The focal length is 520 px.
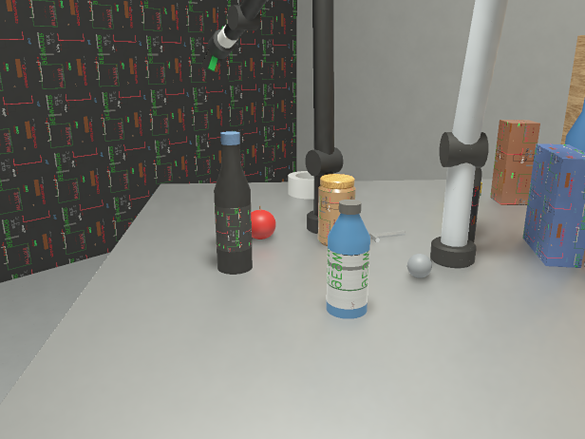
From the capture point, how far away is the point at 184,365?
2.002 feet

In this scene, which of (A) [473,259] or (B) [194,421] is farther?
(A) [473,259]

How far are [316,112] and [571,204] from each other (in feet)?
1.57

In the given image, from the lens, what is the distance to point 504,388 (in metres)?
0.57

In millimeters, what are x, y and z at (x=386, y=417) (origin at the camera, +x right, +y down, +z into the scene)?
(95, 200, 522)

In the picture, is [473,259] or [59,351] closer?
[59,351]

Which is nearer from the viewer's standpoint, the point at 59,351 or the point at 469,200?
the point at 59,351

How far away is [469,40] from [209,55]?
0.72 metres

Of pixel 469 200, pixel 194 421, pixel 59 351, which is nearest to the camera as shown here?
pixel 194 421

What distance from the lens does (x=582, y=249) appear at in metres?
0.87

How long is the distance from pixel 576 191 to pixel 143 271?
73.4 centimetres

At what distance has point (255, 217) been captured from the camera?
99.7 cm

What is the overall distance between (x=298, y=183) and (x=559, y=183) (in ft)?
2.05

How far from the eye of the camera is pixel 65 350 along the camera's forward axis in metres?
0.64

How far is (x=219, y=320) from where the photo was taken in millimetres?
712

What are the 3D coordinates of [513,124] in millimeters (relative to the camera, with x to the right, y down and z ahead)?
(515, -223, 1195)

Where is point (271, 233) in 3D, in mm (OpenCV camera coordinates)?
(-42, 27, 1009)

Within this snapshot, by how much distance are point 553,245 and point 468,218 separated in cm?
15.4

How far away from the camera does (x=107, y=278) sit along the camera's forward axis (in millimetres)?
844

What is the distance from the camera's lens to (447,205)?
2.874 ft

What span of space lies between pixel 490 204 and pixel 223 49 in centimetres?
75.4

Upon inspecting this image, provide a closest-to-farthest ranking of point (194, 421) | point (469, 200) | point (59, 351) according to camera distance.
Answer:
point (194, 421) → point (59, 351) → point (469, 200)

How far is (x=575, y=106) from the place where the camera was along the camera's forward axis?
1.44m
